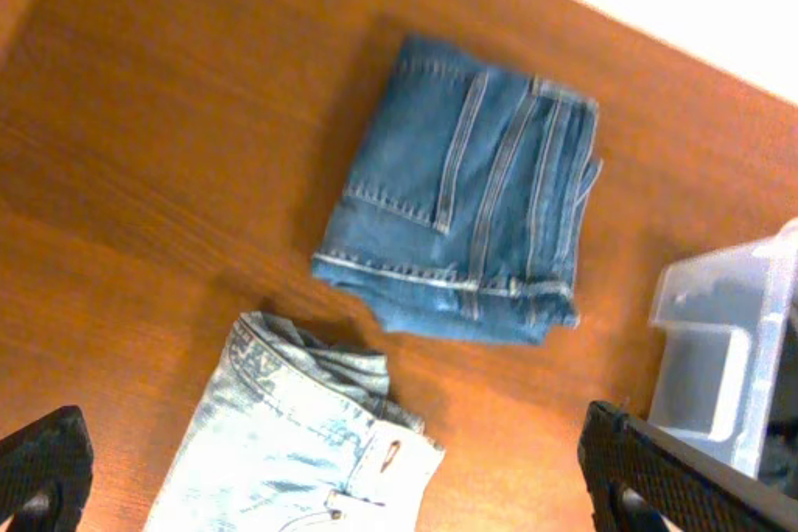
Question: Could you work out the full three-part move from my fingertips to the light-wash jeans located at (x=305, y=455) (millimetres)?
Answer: Left 25 millimeters / down 240 millimeters / forward 210 millimeters

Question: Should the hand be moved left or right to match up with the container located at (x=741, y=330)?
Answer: Right

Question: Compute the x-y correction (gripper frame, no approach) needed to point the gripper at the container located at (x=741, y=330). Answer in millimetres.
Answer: Right 313 millimeters / down 153 millimeters

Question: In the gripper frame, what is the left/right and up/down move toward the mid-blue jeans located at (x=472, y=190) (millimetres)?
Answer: Right 113 millimeters / down 69 millimeters

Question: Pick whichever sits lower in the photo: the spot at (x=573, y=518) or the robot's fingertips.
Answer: The spot at (x=573, y=518)

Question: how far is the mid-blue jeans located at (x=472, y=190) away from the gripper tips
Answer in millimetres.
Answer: 363 millimeters

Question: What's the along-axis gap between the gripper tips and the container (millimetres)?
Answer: 253 millimeters

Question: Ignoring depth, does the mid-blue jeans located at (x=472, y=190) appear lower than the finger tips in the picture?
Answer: No

